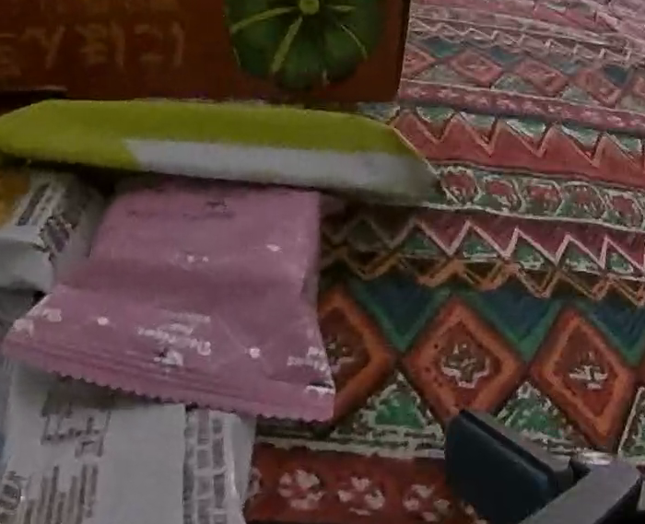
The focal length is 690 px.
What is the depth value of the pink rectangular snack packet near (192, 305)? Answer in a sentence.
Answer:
In camera coordinates, the pink rectangular snack packet near (192, 305) has a depth of 16.2 cm.
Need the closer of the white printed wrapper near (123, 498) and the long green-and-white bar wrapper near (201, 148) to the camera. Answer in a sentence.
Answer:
Of the white printed wrapper near (123, 498) and the long green-and-white bar wrapper near (201, 148), nearest the camera position is the white printed wrapper.
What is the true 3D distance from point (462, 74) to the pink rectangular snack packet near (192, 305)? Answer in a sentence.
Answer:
The distance of point (462, 74) from the pink rectangular snack packet near (192, 305) is about 22.8 cm.
